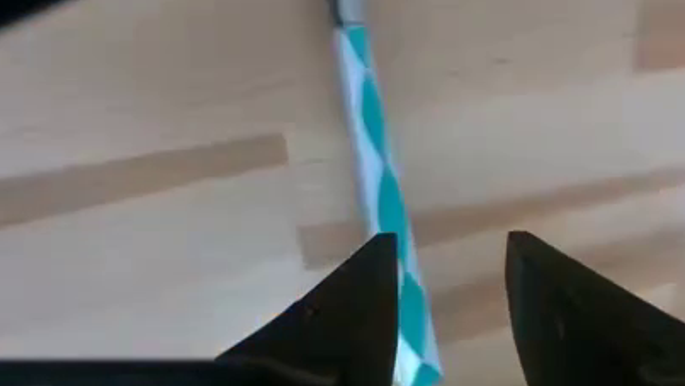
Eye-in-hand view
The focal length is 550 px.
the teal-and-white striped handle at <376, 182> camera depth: 14.6 cm
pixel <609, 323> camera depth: 6.6 cm
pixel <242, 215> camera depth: 15.4 cm
